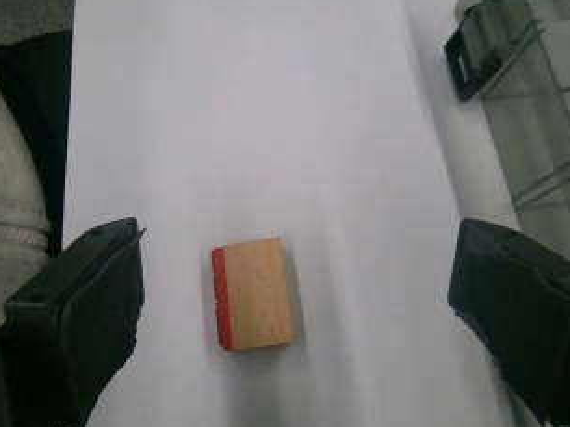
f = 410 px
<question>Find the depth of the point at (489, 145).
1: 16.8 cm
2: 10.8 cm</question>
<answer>1</answer>
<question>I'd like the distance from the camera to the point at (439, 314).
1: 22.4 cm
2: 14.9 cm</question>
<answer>2</answer>
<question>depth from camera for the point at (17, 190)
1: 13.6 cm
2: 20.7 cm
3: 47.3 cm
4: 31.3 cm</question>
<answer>2</answer>
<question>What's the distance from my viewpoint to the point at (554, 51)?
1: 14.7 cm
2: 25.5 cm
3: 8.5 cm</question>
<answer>1</answer>
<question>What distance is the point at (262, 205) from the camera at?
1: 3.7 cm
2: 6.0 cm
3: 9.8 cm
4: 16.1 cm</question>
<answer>4</answer>
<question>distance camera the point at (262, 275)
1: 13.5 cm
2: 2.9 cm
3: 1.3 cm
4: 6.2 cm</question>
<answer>1</answer>
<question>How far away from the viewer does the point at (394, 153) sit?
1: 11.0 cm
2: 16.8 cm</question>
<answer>2</answer>
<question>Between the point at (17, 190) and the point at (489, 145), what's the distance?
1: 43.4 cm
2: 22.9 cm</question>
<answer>2</answer>
